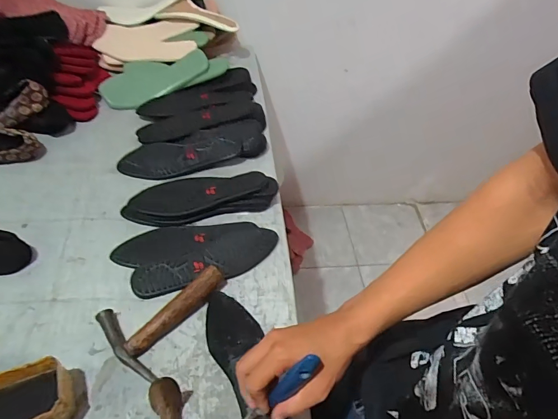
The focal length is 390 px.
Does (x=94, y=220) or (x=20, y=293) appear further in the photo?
(x=94, y=220)

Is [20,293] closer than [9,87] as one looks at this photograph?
Yes

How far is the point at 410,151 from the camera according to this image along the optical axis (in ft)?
5.468

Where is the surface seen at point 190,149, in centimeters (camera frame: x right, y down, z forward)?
(-17.7, -11.9, 77.9)

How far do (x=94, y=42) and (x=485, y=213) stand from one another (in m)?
0.929

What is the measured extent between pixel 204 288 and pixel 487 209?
40.4cm

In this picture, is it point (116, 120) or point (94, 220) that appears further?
point (116, 120)

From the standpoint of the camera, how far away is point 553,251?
0.235m

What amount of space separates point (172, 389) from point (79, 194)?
415 millimetres

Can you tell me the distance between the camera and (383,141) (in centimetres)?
162.2

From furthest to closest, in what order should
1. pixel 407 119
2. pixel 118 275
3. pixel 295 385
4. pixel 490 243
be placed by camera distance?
pixel 407 119 > pixel 118 275 > pixel 295 385 > pixel 490 243

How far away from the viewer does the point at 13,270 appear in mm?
611

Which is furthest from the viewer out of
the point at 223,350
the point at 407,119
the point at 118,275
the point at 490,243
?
the point at 407,119

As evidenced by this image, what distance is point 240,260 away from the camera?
0.647m

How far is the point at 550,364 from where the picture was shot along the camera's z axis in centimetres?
23.5

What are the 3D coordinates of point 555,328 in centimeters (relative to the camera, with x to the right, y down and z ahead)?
(16.6, 7.1, 23.4)

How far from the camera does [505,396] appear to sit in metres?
0.262

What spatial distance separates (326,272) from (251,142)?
0.888 meters

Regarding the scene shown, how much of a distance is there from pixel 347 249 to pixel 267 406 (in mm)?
1280

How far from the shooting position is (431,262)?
38.8 centimetres

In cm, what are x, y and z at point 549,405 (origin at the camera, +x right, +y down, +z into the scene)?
(16.2, 11.8, 23.3)

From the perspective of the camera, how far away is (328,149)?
1.588 m
